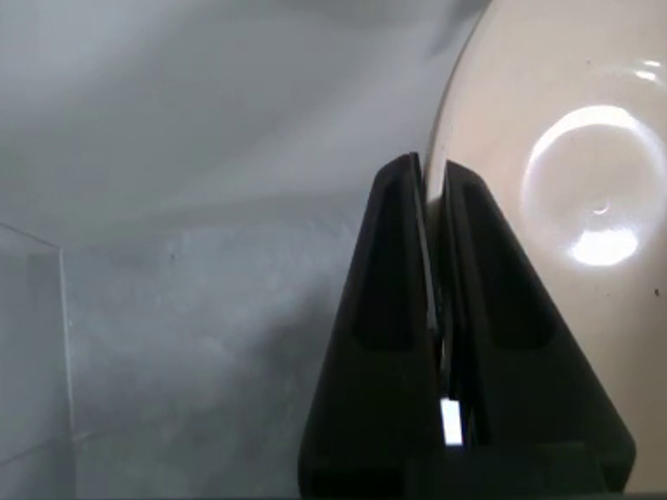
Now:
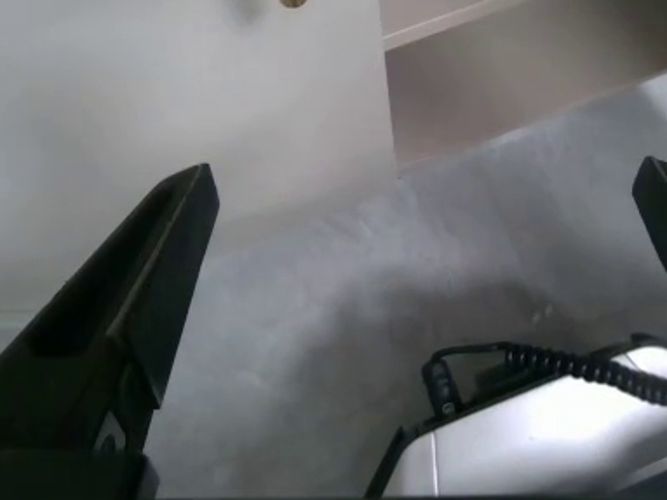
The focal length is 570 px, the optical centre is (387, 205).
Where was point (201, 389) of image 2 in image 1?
[163, 347]
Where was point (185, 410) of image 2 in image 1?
[144, 365]
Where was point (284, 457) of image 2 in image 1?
[232, 423]
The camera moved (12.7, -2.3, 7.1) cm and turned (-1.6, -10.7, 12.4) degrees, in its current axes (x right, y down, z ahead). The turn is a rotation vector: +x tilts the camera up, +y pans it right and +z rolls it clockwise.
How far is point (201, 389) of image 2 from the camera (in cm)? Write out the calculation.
In image 1: (163, 347)
Lens distortion: small
Corrected for the turn = (163, 347) rotated by (1.6, 10.7, -12.4) degrees = (310, 355)
Shift in x = 310 - 201 = 109 px
Pixels from centre = 310 - 387 = -77 px
Depth = (focal length * move right - pixels from centre * move ahead) / shift = (570 * 12.7 - (-77) * 7.1) / 109 = (7239 - (-546.7)) / 109 = 7785.7 / 109 = 71.4 cm
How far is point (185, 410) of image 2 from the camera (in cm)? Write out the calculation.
In image 1: (144, 365)
Lens distortion: small
Corrected for the turn = (144, 365) rotated by (1.6, 10.7, -12.4) degrees = (297, 374)
Shift in x = 297 - 185 = 112 px
Pixels from centre = 297 - 387 = -90 px
Depth = (focal length * move right - pixels from centre * move ahead) / shift = (570 * 12.7 - (-90) * 7.1) / 112 = (7239 - (-639)) / 112 = 7878 / 112 = 70.3 cm
